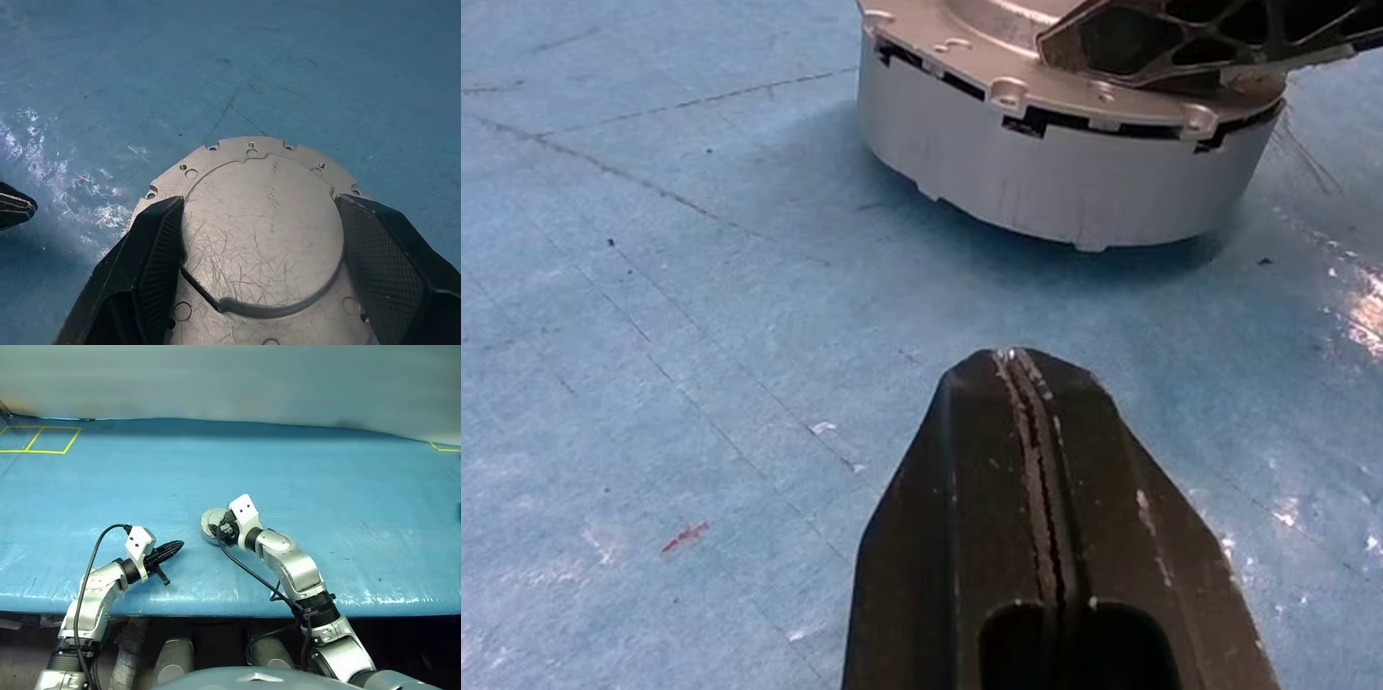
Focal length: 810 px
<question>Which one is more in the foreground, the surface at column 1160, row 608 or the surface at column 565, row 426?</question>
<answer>surface at column 1160, row 608</answer>
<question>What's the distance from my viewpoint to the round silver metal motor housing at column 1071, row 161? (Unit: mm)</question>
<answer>145</answer>
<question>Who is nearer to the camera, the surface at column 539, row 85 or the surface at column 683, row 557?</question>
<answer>surface at column 683, row 557</answer>
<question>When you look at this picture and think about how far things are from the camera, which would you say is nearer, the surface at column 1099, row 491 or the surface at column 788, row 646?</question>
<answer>surface at column 1099, row 491</answer>
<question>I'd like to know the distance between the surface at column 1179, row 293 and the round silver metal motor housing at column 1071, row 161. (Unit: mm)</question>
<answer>46</answer>
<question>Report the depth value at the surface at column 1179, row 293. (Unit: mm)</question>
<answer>173</answer>
